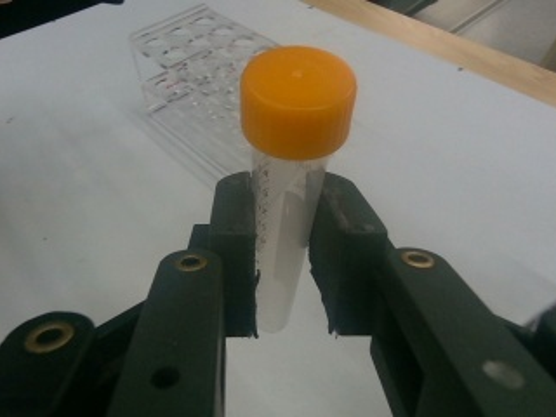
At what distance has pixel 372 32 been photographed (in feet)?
1.443

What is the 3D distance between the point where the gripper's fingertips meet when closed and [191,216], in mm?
172

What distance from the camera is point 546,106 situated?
14.30 inches

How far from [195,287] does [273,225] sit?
0.082ft

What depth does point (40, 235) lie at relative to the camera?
25.7cm

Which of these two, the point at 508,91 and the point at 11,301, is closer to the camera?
the point at 11,301

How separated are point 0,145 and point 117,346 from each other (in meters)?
0.335

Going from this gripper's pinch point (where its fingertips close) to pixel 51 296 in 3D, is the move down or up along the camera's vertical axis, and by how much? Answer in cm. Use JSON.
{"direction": "down", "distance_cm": 4.9}

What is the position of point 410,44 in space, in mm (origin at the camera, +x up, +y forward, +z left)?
(200, 467, -161)

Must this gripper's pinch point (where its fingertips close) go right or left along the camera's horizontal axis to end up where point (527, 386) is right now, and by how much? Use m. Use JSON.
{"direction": "right", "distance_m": 0.027}

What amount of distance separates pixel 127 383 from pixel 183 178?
260mm

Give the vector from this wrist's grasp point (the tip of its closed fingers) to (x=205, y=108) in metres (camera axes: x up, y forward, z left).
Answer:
(0.077, 0.150, 0.053)

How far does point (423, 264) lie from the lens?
7.3cm

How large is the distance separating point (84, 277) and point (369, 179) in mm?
217

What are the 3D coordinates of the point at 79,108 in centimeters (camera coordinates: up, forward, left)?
(9.4, 34.2, 18.7)

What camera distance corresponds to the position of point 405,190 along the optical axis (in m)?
0.295

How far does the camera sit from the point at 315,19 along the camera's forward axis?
17.93 inches

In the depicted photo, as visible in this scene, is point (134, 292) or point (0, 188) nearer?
point (134, 292)

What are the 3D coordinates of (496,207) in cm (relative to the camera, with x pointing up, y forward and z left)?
(0.1, 28.7, -16.0)

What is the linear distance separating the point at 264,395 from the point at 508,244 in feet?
0.633

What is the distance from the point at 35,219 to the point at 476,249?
0.313 m

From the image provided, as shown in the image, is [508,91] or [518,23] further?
[518,23]

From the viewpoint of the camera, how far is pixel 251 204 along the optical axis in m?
0.081

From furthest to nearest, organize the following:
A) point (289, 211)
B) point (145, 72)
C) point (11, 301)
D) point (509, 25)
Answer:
point (509, 25) → point (145, 72) → point (11, 301) → point (289, 211)

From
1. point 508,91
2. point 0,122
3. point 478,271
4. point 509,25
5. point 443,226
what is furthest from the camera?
point 509,25

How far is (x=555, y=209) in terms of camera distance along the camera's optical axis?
0.946 feet

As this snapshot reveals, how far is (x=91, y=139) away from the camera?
31.7cm
